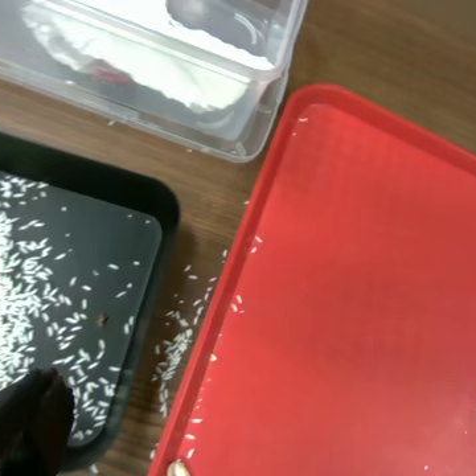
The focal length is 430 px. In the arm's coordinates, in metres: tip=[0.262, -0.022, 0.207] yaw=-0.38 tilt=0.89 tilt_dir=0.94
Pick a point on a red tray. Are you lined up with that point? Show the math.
Red tray: pixel (380, 298)
Going straight down, the gripper lands at: (178, 408)
Error right in the picture ≈ 0.164 m
Error up in the picture ≈ 0.093 m
Picture right, in the arm's axes = (cos(yaw), sin(yaw)) = (cos(-0.38), sin(-0.38)) = (0.929, -0.371)
Picture up, in the arm's axes = (-sin(yaw), cos(yaw)) = (0.371, 0.929)
Move = error right · picture right + error up · picture up = 0.164 · (0.929, -0.371) + 0.093 · (0.371, 0.929) = (0.187, 0.026) m
Target = tip + move = (0.262, -0.022) + (0.187, 0.026) = (0.449, 0.004) m
Length of the move = √(0.187² + 0.026²) = 0.189 m
Lined up (within 0.02 m)? 0.189 ≥ 0.02, so no
